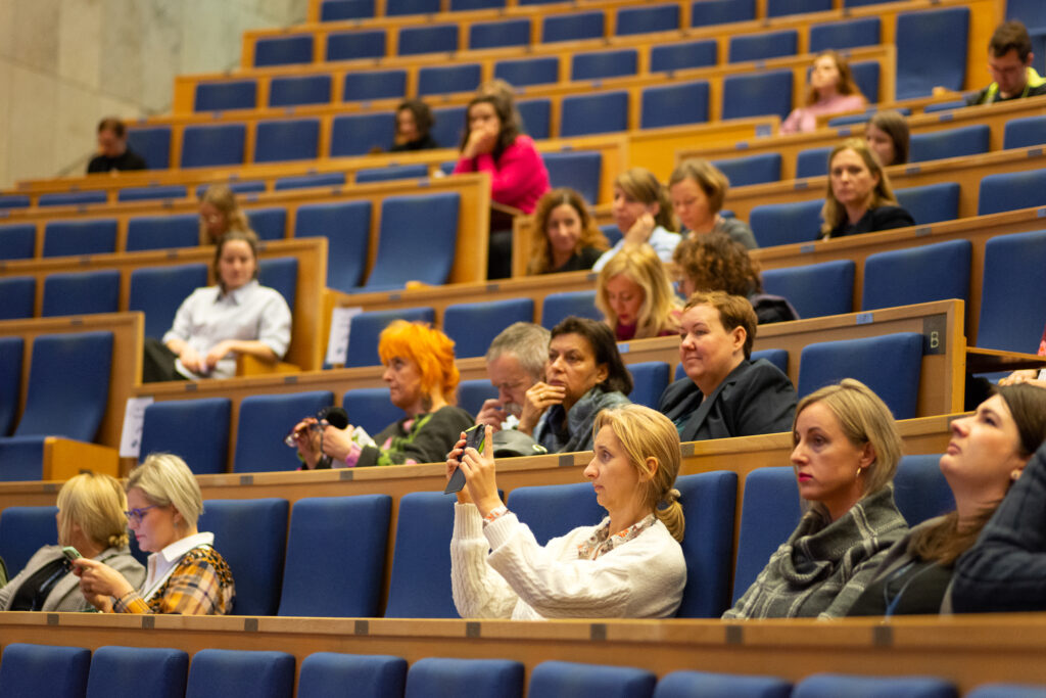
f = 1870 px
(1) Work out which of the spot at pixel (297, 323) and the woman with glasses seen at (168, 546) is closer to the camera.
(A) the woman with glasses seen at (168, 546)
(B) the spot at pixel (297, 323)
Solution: A
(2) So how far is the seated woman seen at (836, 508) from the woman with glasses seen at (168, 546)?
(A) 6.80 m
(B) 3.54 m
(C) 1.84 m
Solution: C
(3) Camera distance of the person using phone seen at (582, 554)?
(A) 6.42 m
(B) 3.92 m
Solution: B
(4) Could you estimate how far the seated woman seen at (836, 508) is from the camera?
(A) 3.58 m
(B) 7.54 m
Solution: A
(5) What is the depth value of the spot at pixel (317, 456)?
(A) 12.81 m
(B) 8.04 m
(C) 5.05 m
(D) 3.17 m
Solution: C
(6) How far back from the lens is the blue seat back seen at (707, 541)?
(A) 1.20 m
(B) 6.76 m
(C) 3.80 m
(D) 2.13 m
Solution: C
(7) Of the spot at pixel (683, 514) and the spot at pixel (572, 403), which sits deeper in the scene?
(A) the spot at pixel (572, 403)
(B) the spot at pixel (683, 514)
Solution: A
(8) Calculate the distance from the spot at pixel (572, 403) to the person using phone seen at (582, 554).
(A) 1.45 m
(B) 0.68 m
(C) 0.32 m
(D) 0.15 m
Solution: B
